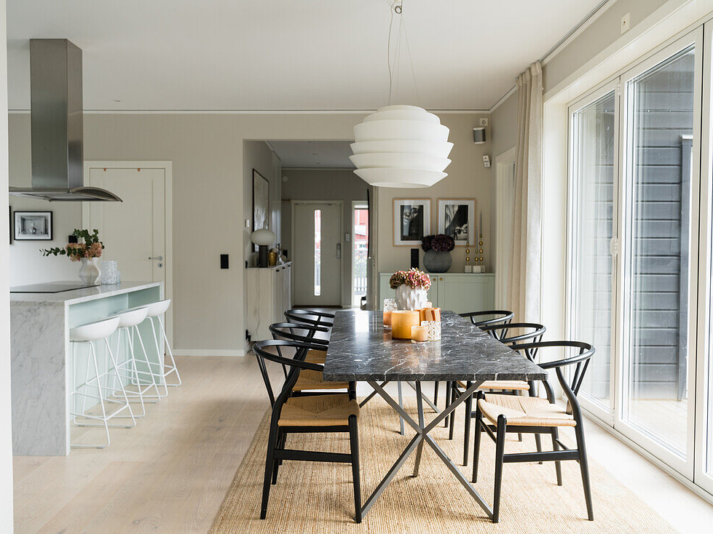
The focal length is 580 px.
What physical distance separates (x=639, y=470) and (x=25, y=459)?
3.43 metres

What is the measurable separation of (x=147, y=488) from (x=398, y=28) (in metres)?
3.18

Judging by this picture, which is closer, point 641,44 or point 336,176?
point 641,44

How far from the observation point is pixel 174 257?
6.37 m

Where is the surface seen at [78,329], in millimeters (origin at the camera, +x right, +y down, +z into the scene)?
(-1694, 383, 3482)

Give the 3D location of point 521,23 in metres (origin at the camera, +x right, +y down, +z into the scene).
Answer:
(1.08, -1.60, 3.83)

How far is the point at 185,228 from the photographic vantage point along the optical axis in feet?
20.8

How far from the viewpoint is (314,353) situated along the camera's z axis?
4.05 m

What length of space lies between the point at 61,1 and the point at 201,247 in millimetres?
3221

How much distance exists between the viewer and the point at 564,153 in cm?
456

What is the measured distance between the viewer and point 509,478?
302 centimetres

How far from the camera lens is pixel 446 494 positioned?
9.18 feet

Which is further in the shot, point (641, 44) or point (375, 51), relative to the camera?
point (375, 51)

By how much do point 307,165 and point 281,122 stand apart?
4579mm

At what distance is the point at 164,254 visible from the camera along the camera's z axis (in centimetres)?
638

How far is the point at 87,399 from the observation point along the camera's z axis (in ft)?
14.0

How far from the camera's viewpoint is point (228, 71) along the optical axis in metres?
4.90

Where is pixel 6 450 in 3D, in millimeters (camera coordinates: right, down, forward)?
(-1343, 705, 2185)

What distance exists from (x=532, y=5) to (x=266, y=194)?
5.47m

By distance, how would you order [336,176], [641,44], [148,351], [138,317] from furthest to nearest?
[336,176] → [148,351] → [138,317] → [641,44]

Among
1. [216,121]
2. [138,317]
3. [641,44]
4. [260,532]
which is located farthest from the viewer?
[216,121]

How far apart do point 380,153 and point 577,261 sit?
2320mm
